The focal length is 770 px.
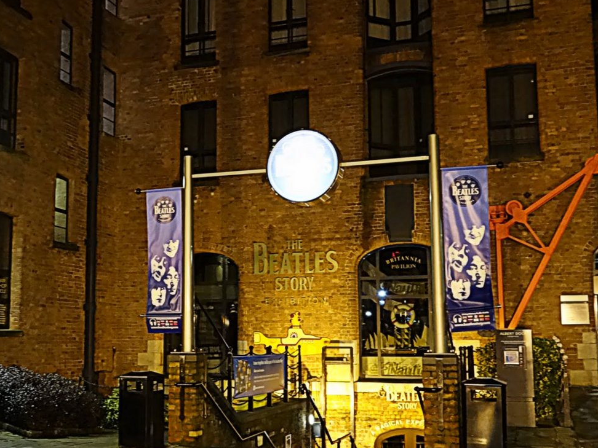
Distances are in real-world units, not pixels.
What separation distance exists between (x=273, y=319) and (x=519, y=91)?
8052 millimetres

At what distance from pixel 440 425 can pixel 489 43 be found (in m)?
11.2

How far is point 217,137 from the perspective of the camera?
66.8ft

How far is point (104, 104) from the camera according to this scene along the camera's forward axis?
831 inches

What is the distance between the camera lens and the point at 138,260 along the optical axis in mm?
20564

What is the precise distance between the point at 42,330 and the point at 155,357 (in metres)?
3.59

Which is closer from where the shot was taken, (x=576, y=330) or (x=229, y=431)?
(x=229, y=431)

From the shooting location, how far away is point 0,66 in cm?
1715

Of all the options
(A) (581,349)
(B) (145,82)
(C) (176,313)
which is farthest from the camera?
(B) (145,82)

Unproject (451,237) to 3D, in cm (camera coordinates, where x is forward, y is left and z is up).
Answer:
(1092, -212, -19)

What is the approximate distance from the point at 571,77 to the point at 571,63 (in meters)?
0.33

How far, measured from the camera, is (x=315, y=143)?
10746mm

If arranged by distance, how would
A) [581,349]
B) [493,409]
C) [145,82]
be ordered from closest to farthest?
[493,409], [581,349], [145,82]

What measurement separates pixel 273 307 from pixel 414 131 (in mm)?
5715

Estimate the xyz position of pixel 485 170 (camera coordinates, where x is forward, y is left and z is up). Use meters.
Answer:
(10.79, -2.55, 0.73)

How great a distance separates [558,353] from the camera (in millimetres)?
13801

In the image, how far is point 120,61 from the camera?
2150 centimetres

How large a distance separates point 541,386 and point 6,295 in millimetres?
11260

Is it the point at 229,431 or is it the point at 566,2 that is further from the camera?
the point at 566,2

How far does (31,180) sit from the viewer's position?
692 inches

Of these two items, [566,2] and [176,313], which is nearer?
[176,313]

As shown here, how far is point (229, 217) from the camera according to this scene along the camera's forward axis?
65.4 feet

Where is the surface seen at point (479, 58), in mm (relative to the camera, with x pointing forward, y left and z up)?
(18763, -4271, 3931)
